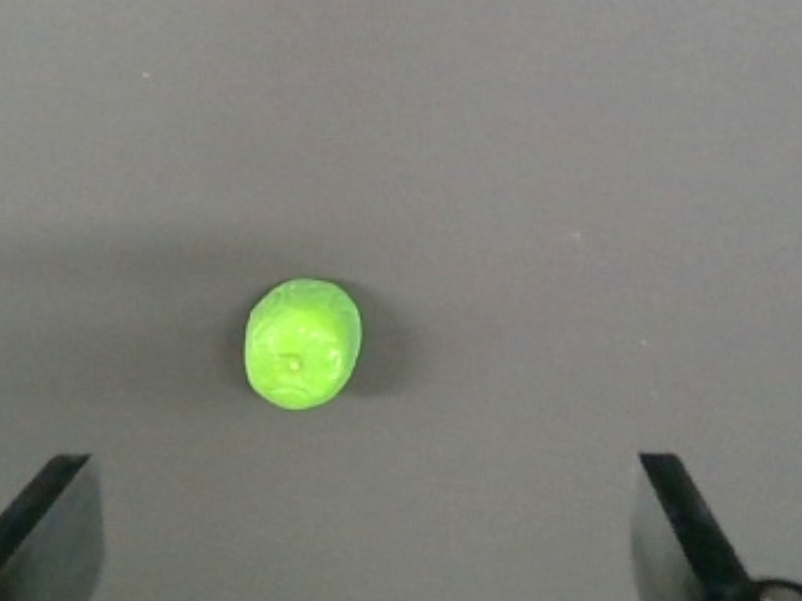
Query: Find the true width of the apple. I need it in cm. Number only.
Result: 7
Query: What's the depth to the apple in cm? Number only.
Result: 54
